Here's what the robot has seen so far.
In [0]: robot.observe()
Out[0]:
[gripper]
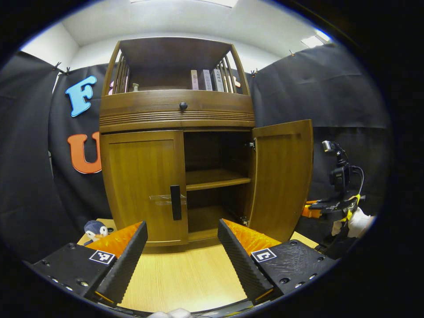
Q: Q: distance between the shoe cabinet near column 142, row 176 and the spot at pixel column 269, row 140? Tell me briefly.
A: Close to 42.1 cm.
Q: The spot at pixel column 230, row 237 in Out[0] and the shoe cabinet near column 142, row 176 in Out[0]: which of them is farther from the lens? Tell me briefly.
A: The shoe cabinet near column 142, row 176 in Out[0] is further.
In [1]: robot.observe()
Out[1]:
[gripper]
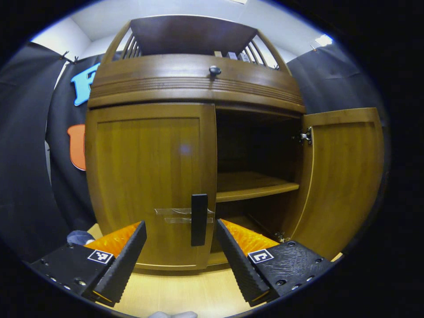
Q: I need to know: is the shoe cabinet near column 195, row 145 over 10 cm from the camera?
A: yes
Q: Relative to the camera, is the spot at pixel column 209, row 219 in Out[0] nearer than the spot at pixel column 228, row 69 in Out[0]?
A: no
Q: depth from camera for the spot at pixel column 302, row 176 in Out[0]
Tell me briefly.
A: Close to 31.7 cm.
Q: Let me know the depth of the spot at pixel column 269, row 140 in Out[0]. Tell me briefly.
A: The depth is 42.4 cm.
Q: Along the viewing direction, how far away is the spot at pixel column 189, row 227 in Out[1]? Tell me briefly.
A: Roughly 27.0 cm.
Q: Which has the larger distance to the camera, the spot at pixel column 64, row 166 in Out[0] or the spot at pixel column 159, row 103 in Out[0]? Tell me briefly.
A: Looks like the spot at pixel column 64, row 166 in Out[0].
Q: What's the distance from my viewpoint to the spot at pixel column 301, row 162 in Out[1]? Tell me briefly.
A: I'd estimate 33.6 cm.
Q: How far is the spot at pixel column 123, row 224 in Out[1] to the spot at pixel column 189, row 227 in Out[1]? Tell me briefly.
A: About 14.7 cm, straight-line.
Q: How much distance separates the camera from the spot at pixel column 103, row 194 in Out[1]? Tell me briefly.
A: 21.4 cm, roughly.
